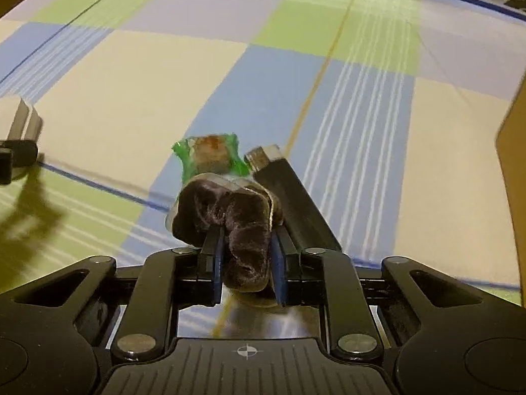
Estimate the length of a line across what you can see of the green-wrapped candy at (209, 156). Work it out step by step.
Actual span: about 3.7 cm
Endpoints: (180, 161), (238, 153)
Span in the image = sqrt((238 - 180)^2 + (161 - 153)^2) = 59 px
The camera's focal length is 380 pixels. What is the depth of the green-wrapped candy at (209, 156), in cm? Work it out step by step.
Distance from the camera = focal length * actual span / span in the image = 380 * 3.7 / 59 = 23.8 cm
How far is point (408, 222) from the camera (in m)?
0.203
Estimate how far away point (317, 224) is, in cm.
19.5
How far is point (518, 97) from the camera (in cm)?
20.3
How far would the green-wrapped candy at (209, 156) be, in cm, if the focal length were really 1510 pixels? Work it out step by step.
Distance from the camera = focal length * actual span / span in the image = 1510 * 3.7 / 59 = 94.7 cm
